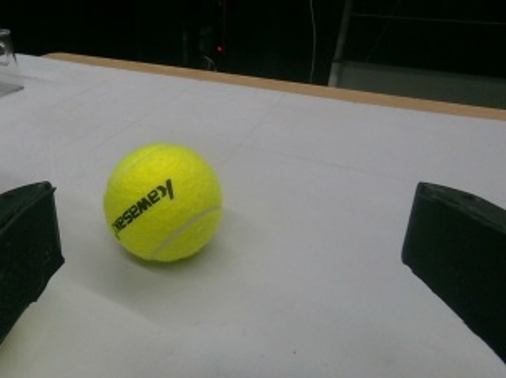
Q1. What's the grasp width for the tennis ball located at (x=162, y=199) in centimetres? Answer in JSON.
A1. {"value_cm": 6.1}

